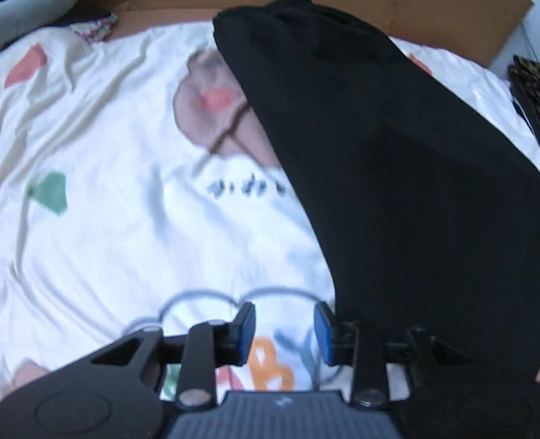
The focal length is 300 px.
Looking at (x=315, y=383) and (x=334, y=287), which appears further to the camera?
(x=334, y=287)

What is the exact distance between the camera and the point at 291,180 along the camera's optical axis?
20.8 centimetres

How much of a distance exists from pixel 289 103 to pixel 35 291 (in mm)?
250

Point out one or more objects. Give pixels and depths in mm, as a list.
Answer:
- black garment (407,195): 214 mm
- printed sheet (83,195): 204 mm

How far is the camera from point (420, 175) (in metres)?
0.226

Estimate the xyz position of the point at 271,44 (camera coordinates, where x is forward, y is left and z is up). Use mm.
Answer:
(268, 0, 180)

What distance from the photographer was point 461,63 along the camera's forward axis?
0.361 metres

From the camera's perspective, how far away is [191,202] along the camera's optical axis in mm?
209

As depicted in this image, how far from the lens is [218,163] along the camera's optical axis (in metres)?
0.225

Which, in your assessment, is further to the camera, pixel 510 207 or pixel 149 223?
pixel 510 207

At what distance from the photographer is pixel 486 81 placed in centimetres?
35.3

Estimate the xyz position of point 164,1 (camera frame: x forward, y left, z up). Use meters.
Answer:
(0.408, 0.194, 0.397)

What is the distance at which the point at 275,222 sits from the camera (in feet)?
0.676

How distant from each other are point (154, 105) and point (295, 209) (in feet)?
0.543

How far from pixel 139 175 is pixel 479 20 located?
1.967ft

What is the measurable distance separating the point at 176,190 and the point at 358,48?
0.880ft

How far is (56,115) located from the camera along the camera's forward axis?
23.1 centimetres

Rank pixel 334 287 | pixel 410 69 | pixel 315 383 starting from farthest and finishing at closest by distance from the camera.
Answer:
1. pixel 410 69
2. pixel 334 287
3. pixel 315 383
